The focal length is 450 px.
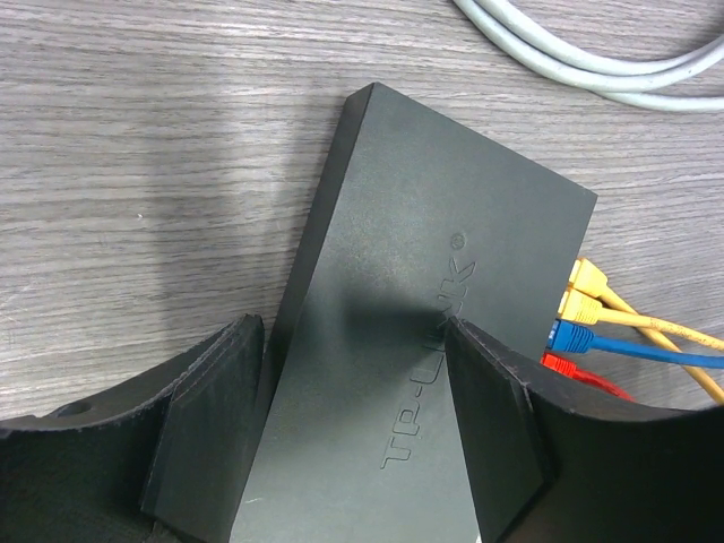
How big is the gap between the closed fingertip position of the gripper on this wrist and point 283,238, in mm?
39

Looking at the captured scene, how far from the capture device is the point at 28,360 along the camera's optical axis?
130 mm

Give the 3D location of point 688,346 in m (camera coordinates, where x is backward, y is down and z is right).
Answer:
(-0.244, 0.040, 0.181)

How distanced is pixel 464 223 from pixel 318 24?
8.1cm

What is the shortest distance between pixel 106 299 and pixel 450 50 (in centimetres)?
14.5

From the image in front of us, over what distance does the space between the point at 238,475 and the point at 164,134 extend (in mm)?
101

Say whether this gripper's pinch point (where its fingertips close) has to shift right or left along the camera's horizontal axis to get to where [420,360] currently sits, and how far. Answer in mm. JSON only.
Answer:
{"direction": "right", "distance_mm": 23}

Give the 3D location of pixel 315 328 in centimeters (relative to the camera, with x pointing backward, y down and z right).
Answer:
(-13.6, 1.7, -1.5)

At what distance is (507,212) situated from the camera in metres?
0.15

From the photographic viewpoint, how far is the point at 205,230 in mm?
142

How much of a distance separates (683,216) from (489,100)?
132mm

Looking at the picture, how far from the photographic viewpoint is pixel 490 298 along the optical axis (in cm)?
15.5

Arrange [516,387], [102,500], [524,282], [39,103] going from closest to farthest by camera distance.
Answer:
[102,500] < [516,387] < [39,103] < [524,282]

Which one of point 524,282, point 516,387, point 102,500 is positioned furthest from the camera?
point 524,282

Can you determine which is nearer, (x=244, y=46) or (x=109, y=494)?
(x=109, y=494)

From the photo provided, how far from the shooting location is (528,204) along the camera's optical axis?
15.4 cm

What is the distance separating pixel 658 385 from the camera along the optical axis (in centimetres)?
24.0

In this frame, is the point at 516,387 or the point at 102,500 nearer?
the point at 102,500

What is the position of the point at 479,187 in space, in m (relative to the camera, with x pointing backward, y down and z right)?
(-0.146, -0.029, 0.038)

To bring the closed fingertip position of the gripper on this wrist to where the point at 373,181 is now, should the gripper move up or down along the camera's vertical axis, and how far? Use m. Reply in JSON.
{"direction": "up", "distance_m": 0.046}

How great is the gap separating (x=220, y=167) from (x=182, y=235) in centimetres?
2.4

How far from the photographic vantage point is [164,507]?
7.6 cm

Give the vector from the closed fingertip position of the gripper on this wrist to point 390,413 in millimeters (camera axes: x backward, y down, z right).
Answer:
(0, 29, 13)

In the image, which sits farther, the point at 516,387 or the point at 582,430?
the point at 516,387

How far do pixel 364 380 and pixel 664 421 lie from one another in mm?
107

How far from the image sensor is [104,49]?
12.4 centimetres

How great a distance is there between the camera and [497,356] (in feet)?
0.34
